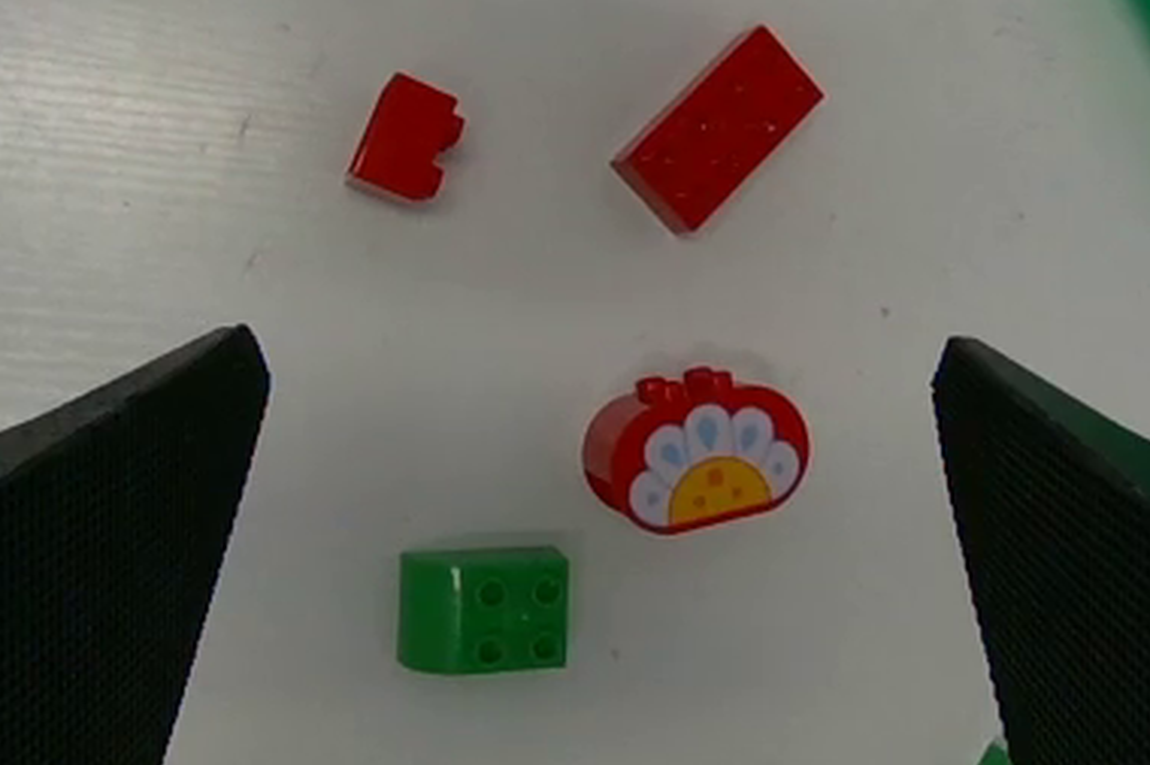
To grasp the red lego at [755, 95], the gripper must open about 3 cm.
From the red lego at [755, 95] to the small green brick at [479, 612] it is 17 cm.
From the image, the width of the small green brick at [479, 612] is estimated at 3 cm.
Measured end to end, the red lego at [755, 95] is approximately 6 cm.
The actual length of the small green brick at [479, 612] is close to 5 cm.
